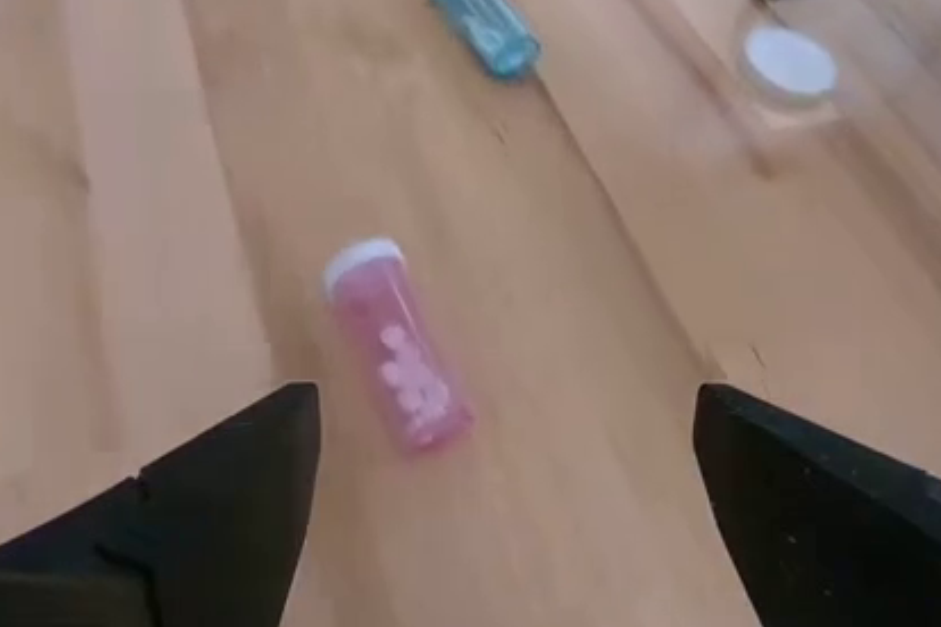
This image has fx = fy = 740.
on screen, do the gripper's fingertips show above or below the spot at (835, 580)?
above
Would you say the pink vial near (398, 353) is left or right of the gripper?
left
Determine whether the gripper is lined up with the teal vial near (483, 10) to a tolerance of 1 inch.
nope
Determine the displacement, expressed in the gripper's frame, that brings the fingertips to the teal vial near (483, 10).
right by 0.4 cm; up by 5.4 cm; forward by 24.2 cm
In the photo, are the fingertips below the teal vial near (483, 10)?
yep
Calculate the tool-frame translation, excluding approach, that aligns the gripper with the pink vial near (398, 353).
left by 2.6 cm; down by 4.6 cm
